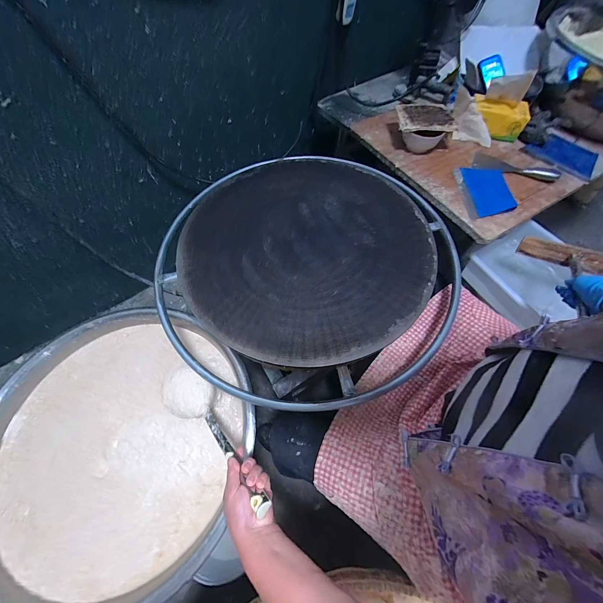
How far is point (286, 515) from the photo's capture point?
773 mm

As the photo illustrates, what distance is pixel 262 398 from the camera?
0.47 metres

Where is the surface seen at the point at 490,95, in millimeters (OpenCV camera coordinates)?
(494, -538, 669)

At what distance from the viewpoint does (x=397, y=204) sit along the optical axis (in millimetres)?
627

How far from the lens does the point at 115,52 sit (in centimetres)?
61.0

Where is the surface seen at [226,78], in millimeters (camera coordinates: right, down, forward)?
(-235, -702, 806)

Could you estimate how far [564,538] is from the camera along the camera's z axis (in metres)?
0.15

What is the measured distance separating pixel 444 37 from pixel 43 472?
1.54m

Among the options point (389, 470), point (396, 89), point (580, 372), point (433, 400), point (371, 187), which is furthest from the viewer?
point (396, 89)

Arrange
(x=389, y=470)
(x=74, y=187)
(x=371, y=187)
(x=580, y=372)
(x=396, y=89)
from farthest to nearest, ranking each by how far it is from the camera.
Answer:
(x=396, y=89) > (x=74, y=187) > (x=371, y=187) > (x=389, y=470) > (x=580, y=372)

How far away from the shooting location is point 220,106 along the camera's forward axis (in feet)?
2.71

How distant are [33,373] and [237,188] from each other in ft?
2.21

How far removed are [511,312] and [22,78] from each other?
129.0 cm

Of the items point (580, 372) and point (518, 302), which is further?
point (518, 302)

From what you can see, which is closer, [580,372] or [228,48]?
[580,372]

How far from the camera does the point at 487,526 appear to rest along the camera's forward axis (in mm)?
212

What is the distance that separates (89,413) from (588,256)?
127.4 centimetres

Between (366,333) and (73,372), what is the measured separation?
0.73 m

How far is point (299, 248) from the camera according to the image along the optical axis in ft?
1.88

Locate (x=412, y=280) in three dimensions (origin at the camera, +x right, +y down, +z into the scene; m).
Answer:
(0.233, -0.045, 0.537)

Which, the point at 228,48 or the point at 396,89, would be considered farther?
the point at 396,89

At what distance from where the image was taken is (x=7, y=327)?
35.66 inches

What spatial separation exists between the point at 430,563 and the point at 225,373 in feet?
1.67
